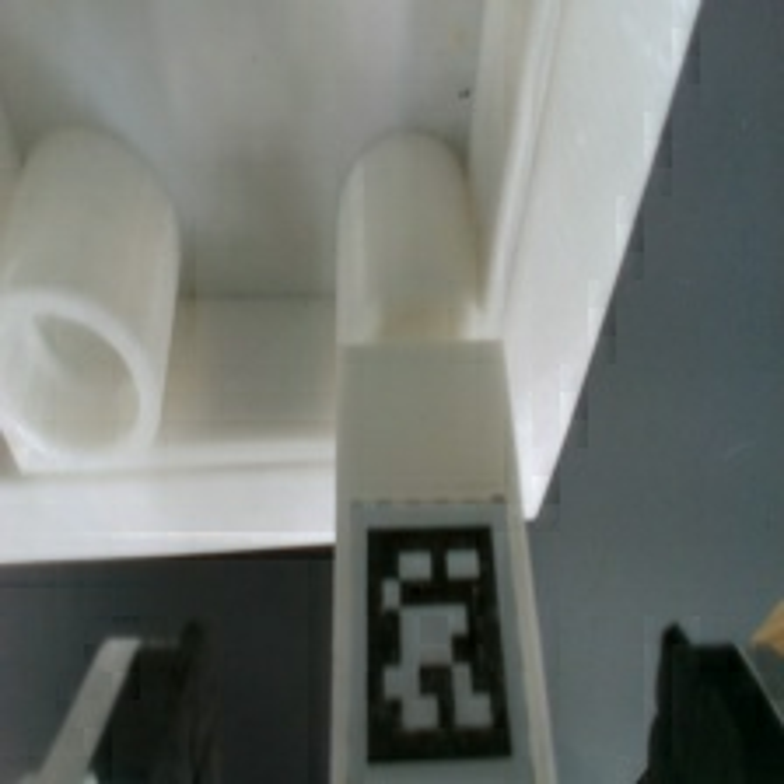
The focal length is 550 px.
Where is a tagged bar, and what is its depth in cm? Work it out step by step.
Position in the image: (435, 596)
Edge pixels: (337, 563), (526, 563)
Apparent span = 526 − 337 = 189 px
Actual span ≈ 3.0 cm
Distance from the camera = focal length × actual span / apparent span = 550 × 3.0 / 189 = 8.7 cm
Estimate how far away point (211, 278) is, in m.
0.135
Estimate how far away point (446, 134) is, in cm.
12.0
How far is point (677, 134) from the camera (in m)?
0.130
